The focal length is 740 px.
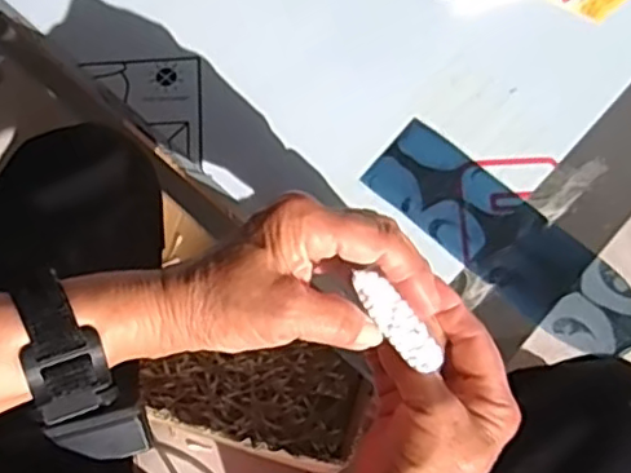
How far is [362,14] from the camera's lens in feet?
1.763

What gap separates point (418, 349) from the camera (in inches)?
13.89

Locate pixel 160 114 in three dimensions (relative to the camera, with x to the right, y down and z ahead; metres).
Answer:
(-0.106, -0.083, 0.504)

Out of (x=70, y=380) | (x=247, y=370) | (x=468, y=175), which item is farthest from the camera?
(x=247, y=370)

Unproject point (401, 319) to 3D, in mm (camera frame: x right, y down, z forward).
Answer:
(40, 40, 355)

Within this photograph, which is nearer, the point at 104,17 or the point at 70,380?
the point at 70,380

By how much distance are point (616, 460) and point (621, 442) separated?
0.41 inches

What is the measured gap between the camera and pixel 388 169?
1.635 feet

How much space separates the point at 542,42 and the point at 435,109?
0.089m

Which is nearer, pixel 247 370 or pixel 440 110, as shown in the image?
pixel 440 110

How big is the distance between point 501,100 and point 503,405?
0.745ft

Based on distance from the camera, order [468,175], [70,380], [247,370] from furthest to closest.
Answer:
1. [247,370]
2. [468,175]
3. [70,380]

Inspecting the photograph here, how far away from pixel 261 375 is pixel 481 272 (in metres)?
0.447

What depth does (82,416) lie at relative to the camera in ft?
1.113

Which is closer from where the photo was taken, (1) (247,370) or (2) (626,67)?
(2) (626,67)

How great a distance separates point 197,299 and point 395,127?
0.233 metres

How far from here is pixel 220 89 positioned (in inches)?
20.12

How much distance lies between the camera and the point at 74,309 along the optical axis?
1.034 ft

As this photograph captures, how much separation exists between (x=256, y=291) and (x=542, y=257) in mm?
234

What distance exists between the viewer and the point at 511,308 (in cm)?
47.3

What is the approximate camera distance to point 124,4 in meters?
0.532

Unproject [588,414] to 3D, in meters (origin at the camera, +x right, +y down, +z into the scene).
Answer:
(0.151, 0.099, 0.422)

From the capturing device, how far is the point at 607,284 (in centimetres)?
48.2
